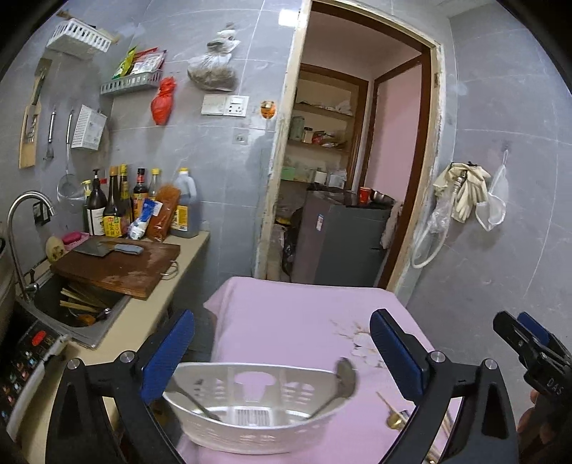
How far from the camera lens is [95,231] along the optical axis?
1.914ft

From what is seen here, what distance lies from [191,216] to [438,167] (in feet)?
3.661

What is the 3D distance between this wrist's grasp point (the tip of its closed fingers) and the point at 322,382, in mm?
146

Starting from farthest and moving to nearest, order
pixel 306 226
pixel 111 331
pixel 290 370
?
pixel 306 226
pixel 111 331
pixel 290 370

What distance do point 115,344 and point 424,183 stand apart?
48.98 inches

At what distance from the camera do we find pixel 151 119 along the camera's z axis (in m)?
0.649

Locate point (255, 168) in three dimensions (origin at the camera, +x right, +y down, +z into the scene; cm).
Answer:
(-10.2, -30.1, 78.5)

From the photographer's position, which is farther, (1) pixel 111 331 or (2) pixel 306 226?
(2) pixel 306 226

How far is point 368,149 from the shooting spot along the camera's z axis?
1783mm

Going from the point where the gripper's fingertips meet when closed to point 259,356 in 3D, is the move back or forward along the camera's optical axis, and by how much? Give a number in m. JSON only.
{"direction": "forward", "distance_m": 0.229}

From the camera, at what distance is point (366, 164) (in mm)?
1824

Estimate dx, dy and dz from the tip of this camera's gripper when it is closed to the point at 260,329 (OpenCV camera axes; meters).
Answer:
(-0.044, 0.127, 0.292)

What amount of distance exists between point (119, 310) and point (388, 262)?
3.992 ft

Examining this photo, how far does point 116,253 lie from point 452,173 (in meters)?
1.285

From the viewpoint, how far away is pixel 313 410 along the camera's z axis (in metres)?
0.224

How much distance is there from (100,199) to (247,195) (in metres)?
0.572

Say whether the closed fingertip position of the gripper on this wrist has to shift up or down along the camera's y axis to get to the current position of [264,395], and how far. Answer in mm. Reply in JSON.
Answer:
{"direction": "down", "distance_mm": 152}

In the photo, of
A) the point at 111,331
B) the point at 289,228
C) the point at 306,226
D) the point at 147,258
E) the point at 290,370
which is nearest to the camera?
the point at 290,370

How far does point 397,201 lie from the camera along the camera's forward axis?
1.315 m

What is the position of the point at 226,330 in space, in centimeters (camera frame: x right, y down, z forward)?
(-11.0, 16.1, 40.2)

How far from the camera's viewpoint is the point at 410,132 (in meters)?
1.150

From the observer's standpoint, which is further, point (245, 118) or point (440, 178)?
point (440, 178)

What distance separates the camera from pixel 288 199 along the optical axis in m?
2.105

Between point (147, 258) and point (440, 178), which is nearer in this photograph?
point (147, 258)

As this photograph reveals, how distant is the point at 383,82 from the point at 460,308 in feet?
6.279

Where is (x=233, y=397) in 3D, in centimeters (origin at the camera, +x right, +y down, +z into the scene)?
(-6.3, 19.2, 23.2)

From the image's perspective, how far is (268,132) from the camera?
0.735 m
